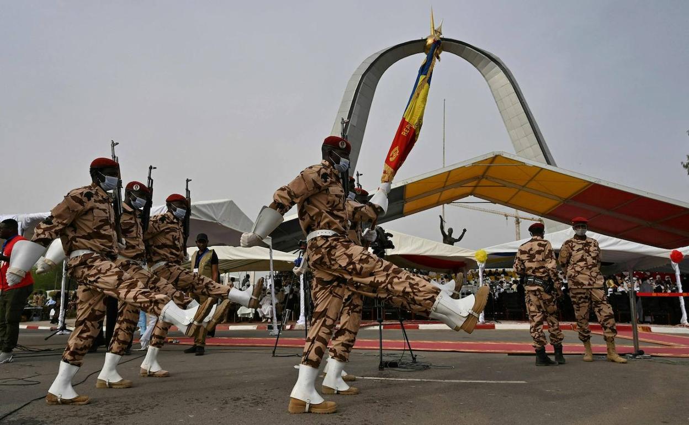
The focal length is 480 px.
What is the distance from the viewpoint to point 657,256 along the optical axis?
12922 mm

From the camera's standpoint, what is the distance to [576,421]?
2883mm

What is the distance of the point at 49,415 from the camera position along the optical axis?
3.09 m

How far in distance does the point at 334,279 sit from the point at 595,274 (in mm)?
4340

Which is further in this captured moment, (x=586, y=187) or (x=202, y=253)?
(x=586, y=187)

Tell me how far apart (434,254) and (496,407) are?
13.2 meters

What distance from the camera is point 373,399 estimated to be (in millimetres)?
3564

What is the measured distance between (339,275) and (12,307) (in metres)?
5.38

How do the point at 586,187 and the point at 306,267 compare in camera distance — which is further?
the point at 586,187

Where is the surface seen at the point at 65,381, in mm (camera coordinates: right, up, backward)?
(-2004, -1215, -3451)

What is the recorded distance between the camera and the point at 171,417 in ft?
9.93

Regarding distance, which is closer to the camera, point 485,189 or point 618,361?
point 618,361

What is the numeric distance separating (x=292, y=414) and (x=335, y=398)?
2.11 ft

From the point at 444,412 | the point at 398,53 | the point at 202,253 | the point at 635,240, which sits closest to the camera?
the point at 444,412

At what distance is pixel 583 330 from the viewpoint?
6.17 m

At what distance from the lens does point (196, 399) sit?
143 inches

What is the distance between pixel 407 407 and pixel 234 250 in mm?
14886

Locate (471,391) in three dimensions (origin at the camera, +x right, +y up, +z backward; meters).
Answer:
(1.02, -1.44, -3.86)

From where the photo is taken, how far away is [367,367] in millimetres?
5441

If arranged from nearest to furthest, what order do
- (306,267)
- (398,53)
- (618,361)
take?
(306,267) → (618,361) → (398,53)

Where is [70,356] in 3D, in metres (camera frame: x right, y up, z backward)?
(-1.99, -1.04, -3.49)

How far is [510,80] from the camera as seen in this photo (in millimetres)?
24578

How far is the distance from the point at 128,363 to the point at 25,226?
413 centimetres
